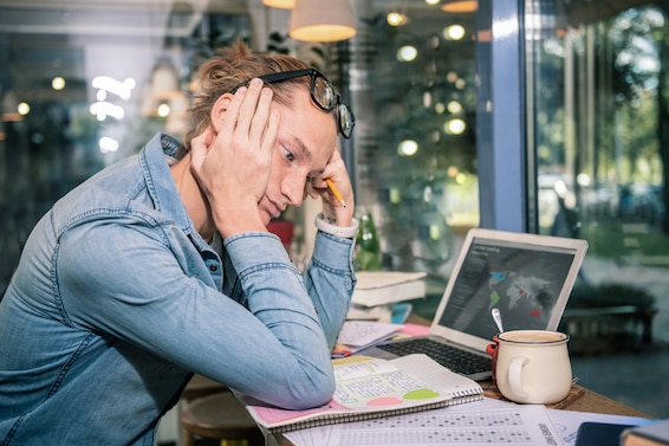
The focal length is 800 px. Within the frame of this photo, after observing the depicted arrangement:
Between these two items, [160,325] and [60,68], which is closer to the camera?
[160,325]

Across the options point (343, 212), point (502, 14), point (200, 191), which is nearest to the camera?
point (200, 191)

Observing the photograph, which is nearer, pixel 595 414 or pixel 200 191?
pixel 595 414

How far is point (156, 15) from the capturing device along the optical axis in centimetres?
568

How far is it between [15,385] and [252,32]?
462cm

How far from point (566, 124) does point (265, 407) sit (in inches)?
180

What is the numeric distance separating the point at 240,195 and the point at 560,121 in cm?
371

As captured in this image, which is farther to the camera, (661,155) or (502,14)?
(661,155)

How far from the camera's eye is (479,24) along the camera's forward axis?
7.09 feet

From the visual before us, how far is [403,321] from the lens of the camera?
2.02m

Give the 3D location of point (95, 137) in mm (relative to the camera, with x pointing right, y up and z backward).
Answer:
(-1622, 577, -5408)

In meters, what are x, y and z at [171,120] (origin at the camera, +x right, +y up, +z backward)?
(-1.12, 0.71, -5.50)

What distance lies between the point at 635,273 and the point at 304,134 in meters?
4.35

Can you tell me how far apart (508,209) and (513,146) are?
0.55 feet

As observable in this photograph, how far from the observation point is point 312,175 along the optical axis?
1.51 metres

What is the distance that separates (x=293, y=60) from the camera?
1526 millimetres

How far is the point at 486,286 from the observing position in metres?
1.72

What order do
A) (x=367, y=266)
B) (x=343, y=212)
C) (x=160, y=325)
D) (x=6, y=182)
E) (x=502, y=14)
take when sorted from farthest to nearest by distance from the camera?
(x=6, y=182) > (x=367, y=266) > (x=502, y=14) > (x=343, y=212) > (x=160, y=325)

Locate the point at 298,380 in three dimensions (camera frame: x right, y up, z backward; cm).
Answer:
(-5, -24, -120)

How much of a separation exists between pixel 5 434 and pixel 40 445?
0.19ft

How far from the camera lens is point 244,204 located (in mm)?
1336

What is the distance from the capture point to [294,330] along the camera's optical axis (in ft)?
4.05

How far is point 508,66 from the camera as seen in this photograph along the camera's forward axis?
2071 mm
